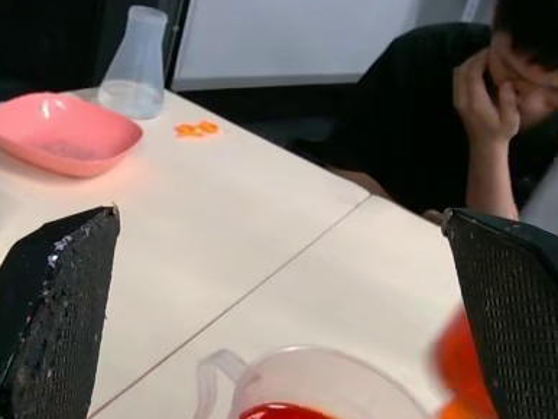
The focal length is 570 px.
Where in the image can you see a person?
[490, 123]

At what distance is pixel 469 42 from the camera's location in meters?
0.93

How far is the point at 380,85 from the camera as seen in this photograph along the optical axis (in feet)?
3.24

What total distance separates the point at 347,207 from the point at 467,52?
0.40m

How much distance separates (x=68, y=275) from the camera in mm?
75

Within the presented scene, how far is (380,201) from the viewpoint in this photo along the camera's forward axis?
74.0 centimetres

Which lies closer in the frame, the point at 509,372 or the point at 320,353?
the point at 509,372

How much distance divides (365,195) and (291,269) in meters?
0.25

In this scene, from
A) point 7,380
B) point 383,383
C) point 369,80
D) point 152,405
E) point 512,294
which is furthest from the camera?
point 369,80

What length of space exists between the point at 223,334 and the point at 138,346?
0.07 metres

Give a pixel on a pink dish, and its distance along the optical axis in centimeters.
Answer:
[64,130], 59.9 centimeters

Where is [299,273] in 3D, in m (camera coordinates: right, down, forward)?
(0.017, 0.059, 0.527)

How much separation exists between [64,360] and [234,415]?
0.562 ft

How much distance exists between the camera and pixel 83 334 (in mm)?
81

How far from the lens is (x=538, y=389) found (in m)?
0.08

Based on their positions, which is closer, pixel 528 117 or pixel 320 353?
pixel 320 353

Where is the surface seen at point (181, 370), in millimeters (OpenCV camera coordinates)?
(-66, 108, 380)

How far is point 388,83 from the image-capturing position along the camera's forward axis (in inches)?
38.43

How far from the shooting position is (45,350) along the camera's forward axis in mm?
66
